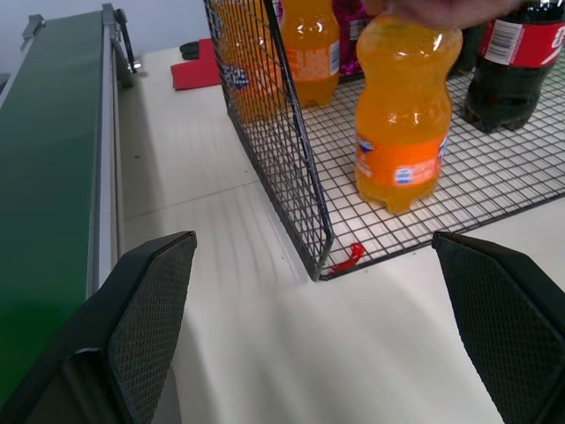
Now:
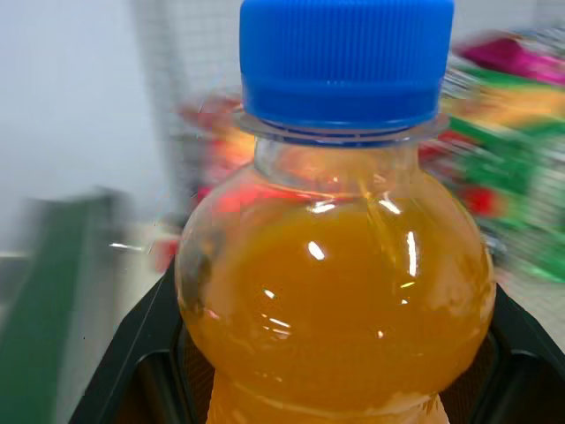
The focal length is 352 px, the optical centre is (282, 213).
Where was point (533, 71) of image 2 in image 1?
out of view
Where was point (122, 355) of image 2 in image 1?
on the gripper
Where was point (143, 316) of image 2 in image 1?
on the gripper
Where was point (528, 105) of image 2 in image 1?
out of view
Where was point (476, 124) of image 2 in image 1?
out of view
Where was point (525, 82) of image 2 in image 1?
out of view
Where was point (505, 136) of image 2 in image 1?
out of view
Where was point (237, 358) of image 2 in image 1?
out of view
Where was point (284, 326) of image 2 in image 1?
out of view
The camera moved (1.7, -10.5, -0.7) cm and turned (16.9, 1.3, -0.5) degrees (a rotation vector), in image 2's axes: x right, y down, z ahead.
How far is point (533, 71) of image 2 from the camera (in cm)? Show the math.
Match in image 1: out of view, so can't triangulate
Estimated depth ≈ 33.4 cm
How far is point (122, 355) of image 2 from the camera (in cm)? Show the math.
Match in image 1: it moves with the camera, so can't triangulate
Estimated depth ≈ 6.1 cm
